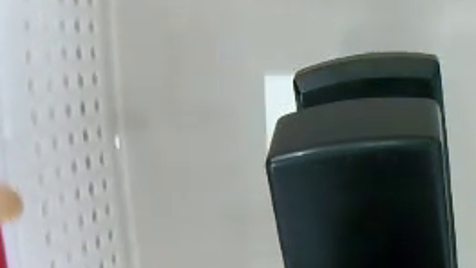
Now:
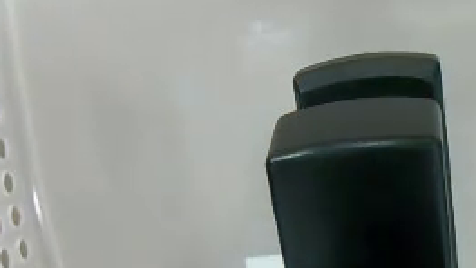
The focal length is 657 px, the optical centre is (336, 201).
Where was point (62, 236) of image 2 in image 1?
[122, 51]
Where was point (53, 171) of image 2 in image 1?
out of view
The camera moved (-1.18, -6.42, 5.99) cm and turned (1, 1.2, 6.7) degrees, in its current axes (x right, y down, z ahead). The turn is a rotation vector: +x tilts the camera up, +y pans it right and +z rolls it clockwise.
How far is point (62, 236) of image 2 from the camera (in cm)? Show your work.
Match in image 1: (122, 51)
Lens distortion: too large to triangulate
Depth: about 22.4 cm
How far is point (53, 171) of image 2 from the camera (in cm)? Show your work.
Match in image 1: out of view, so can't triangulate
Depth: about 22.0 cm
